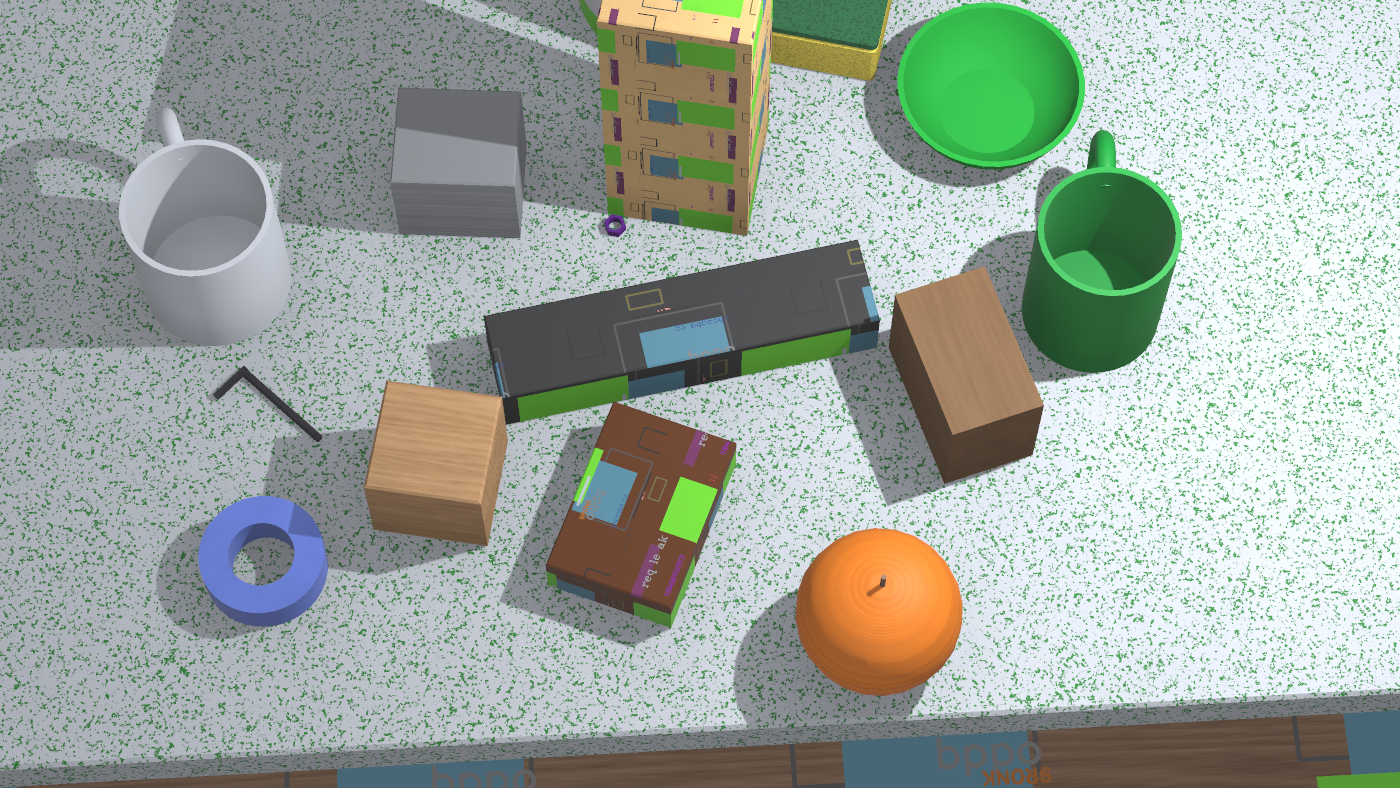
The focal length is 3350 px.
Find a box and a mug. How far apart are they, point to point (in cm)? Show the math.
Box: at (459, 162), depth ~ 164.2 cm
Mug: at (203, 229), depth ~ 168.8 cm
Offset across the image ~ 13.6 cm
Depth offset = 168.8 - 164.2 = 4.6 cm
Straight-line distance = sqrt(offset across the image**2 + depth offset**2) = sqrt(13.6**2 + 4.6**2) = 14.4 cm
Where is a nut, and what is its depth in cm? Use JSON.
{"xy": [612, 220], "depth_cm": 169.2}
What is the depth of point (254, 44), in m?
1.736
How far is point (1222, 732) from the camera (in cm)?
227.5
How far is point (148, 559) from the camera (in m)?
1.621
